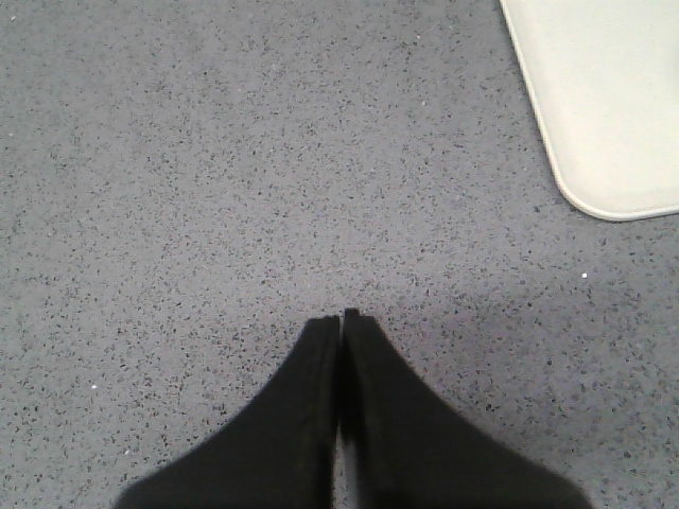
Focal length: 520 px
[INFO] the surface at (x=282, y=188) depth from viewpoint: 36.1 cm.
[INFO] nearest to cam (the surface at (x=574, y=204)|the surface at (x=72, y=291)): The surface at (x=574, y=204).
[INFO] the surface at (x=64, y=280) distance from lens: 36.4 cm.
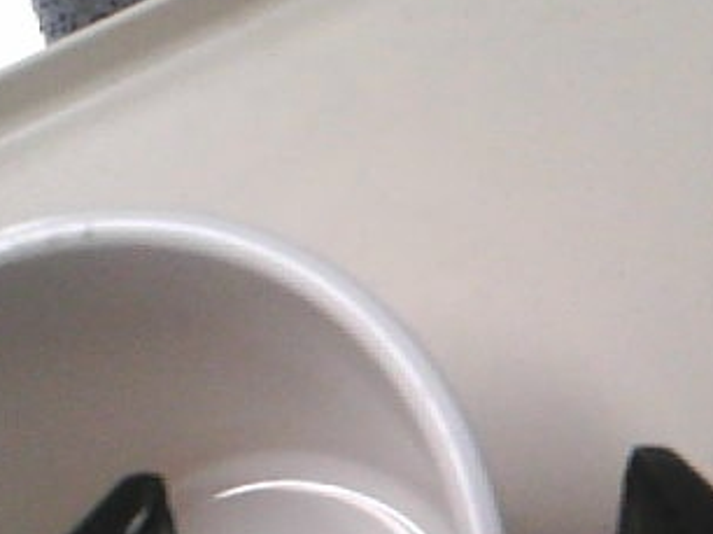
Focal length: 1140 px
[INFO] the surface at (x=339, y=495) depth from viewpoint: 19.9 cm.
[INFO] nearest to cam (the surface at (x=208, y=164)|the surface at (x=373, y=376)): The surface at (x=373, y=376).
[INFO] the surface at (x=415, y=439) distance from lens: 13.0 cm.
